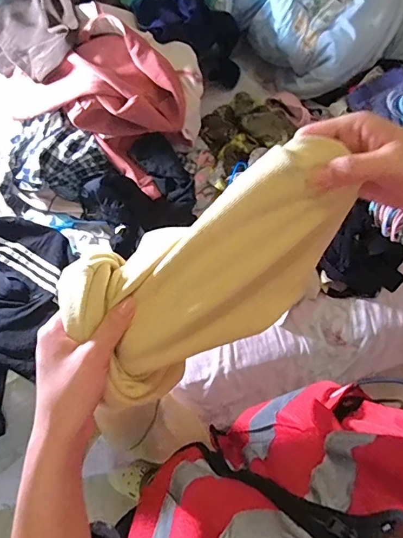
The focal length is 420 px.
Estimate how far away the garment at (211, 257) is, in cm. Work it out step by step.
Endpoints: (79, 343), (353, 189)
True size ≈ 25.9 cm
Size in pixels = √((353 − 79)² + (343 − 189)²) = 314 px
Distance from the camera = focal length × true size ÷ size in pixels = 420 × 25.9 ÷ 314 = 34.6 cm
